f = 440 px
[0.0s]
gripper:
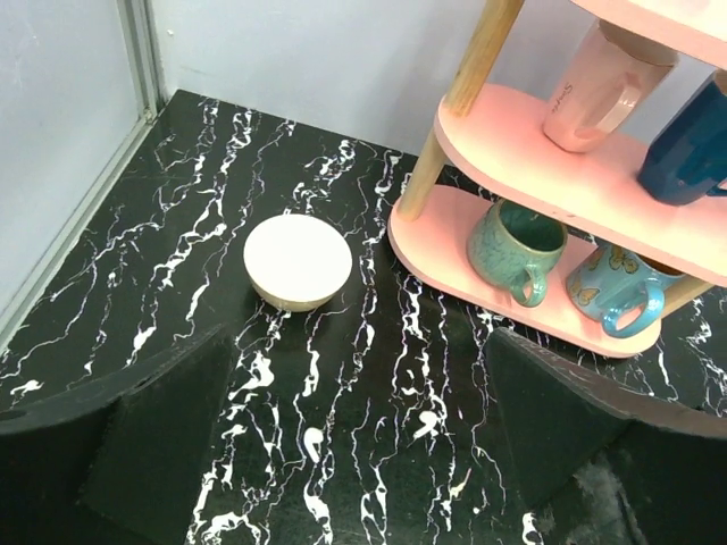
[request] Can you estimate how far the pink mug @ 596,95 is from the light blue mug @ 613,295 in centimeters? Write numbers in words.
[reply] twenty-four centimetres
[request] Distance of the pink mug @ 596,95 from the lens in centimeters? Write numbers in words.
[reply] forty centimetres
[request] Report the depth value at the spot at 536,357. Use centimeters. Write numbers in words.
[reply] eleven centimetres
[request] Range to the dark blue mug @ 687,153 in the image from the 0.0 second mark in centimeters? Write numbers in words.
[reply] forty-one centimetres
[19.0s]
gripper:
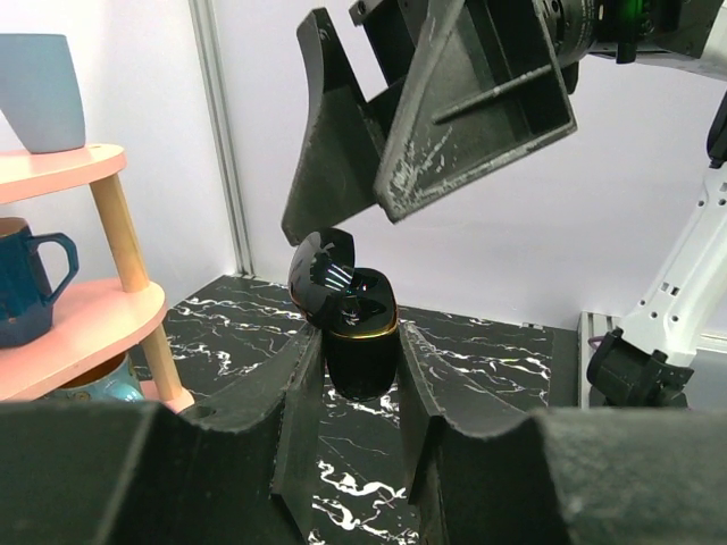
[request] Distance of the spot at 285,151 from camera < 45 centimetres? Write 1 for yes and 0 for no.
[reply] 0
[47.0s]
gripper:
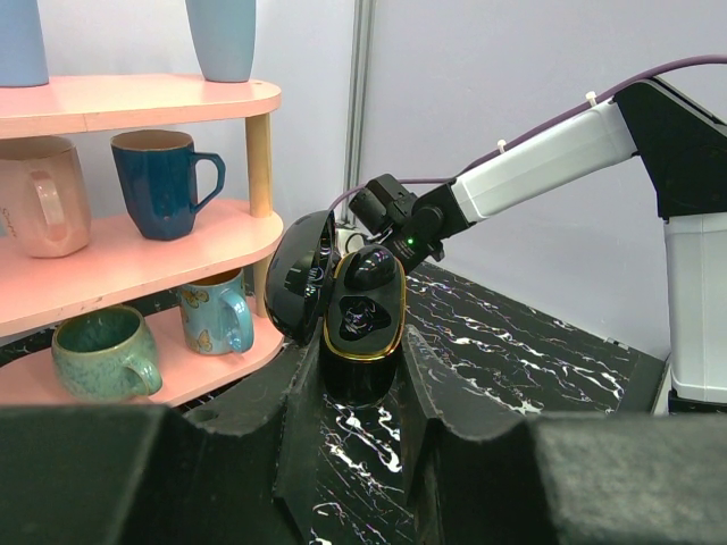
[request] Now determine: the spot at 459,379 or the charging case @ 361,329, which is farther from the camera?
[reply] the charging case @ 361,329
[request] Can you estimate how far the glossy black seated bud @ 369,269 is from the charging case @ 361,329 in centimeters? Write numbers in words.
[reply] two centimetres
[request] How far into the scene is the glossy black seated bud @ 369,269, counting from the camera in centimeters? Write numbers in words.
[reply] fourteen centimetres
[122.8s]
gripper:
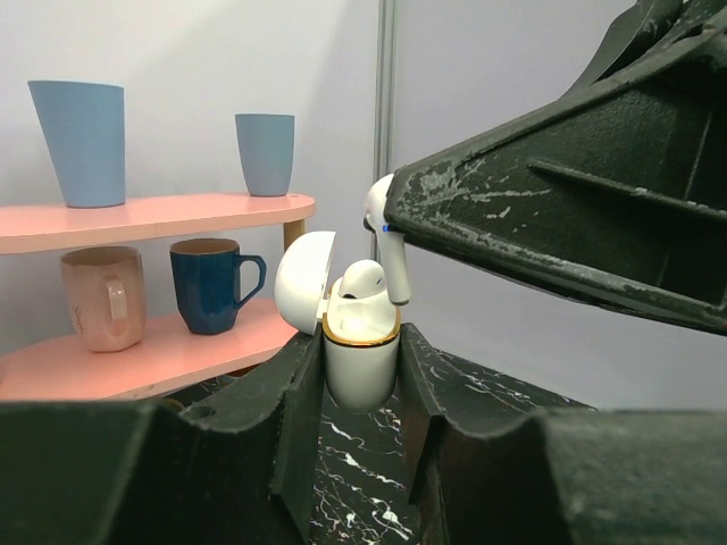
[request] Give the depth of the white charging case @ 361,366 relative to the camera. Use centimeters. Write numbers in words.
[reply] twelve centimetres
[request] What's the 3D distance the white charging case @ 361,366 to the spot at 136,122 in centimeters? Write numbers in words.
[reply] sixty-six centimetres
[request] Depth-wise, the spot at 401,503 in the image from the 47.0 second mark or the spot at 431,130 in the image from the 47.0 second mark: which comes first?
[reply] the spot at 401,503 in the image from the 47.0 second mark
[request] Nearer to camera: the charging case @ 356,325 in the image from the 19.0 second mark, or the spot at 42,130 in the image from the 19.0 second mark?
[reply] the charging case @ 356,325 in the image from the 19.0 second mark
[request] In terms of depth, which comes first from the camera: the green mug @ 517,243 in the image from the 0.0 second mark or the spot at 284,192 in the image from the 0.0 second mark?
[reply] the green mug @ 517,243 in the image from the 0.0 second mark
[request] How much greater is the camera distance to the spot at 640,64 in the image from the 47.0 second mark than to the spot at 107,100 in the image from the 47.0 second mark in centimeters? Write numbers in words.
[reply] twenty-five centimetres
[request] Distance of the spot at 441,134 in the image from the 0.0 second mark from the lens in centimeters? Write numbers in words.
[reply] forty-five centimetres
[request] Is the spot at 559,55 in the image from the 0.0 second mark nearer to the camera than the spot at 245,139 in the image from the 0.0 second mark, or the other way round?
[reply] the spot at 559,55 in the image from the 0.0 second mark
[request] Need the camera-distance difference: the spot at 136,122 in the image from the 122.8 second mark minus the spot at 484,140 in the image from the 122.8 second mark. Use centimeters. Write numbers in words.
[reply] fifty-three centimetres
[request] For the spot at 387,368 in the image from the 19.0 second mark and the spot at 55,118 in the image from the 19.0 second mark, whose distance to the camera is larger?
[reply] the spot at 55,118 in the image from the 19.0 second mark
